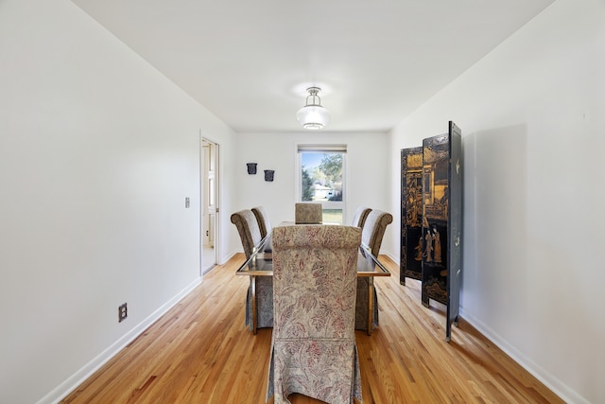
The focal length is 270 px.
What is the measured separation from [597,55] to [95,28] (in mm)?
3012

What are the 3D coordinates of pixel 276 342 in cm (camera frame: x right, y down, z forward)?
(-14, 78, 149)

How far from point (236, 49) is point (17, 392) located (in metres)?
2.49

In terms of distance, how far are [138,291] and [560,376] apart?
3031 millimetres

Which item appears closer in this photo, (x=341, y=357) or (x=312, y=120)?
(x=341, y=357)

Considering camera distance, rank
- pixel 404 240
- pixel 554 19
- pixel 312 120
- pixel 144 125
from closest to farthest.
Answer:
1. pixel 554 19
2. pixel 144 125
3. pixel 312 120
4. pixel 404 240

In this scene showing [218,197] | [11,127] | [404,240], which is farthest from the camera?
[218,197]

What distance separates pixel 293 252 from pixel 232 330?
56.7 inches

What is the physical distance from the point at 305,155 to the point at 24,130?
4.26 m

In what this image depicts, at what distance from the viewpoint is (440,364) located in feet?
6.15

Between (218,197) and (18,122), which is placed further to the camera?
(218,197)

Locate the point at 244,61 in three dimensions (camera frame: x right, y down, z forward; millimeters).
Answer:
(-512, -1232, 2365)

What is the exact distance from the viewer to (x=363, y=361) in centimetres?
191

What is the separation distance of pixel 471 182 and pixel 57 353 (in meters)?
3.31

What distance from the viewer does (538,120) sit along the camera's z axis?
1.77 m

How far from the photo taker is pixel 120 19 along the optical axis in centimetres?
179

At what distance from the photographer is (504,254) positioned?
2070 mm

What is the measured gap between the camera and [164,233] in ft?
8.93

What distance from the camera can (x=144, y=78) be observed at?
238 cm

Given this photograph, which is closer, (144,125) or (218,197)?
(144,125)

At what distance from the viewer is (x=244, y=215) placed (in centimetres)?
237

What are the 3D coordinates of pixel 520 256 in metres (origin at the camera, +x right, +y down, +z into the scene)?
(1.55, 0.39, 1.92)

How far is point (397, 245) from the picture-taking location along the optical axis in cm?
459
